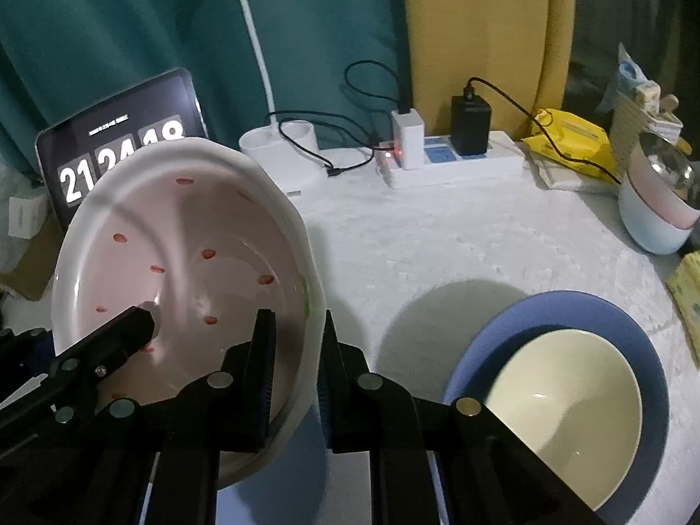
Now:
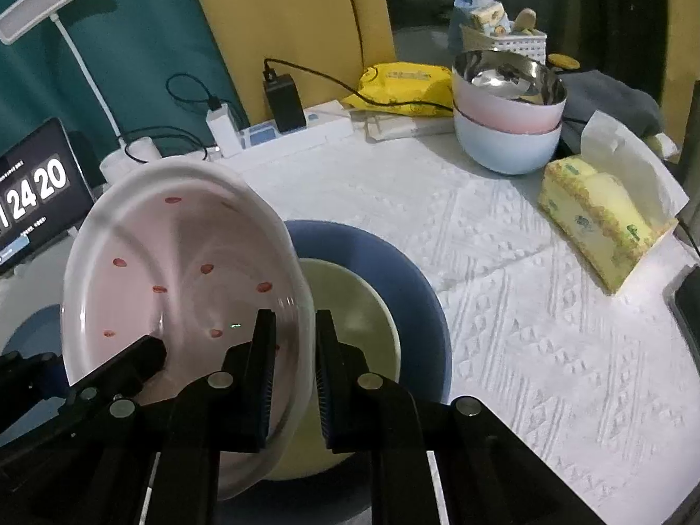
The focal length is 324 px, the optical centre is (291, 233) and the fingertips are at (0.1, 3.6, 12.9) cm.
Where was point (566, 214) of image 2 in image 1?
[687, 299]
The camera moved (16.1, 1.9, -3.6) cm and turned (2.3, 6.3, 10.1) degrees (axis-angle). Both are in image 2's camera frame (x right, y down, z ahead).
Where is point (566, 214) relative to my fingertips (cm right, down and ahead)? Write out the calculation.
In image 1: (687, 299)
Lens distortion: too large to triangulate
Depth by eye ≈ 19.6 cm
Right of the camera ≈ 22.8 cm
Down from the camera ≈ -1.6 cm
From the fingertips = (right, down, depth) - fingertips = (22.8, -1.6, 19.6) - (0.1, 3.6, 12.9) = (22.7, -5.2, 6.7) cm
Is that point where the fingertips would close? no
